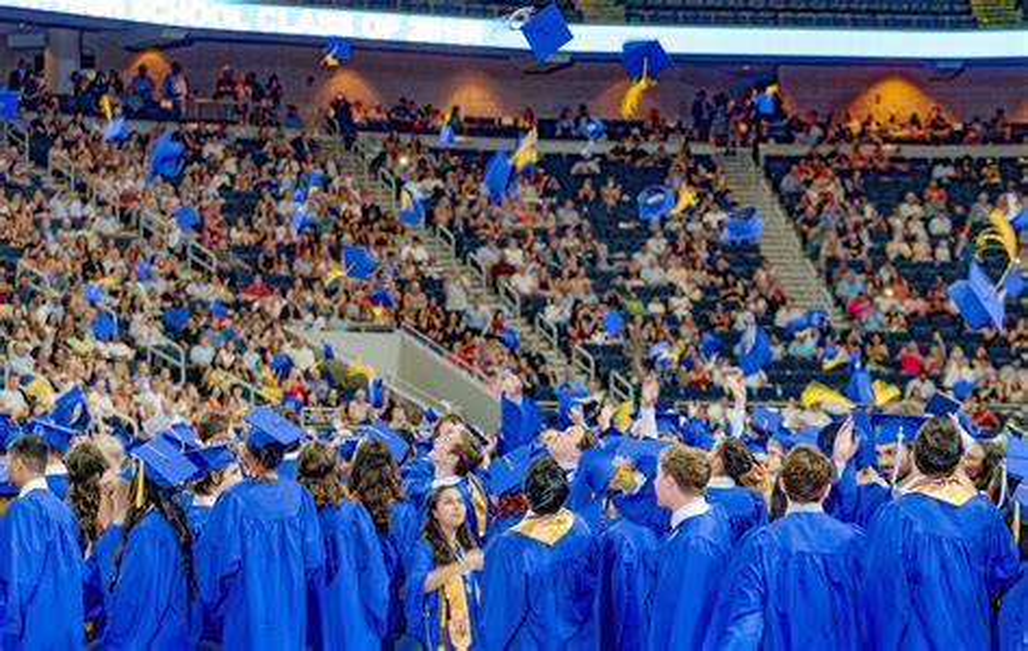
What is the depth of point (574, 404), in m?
14.055
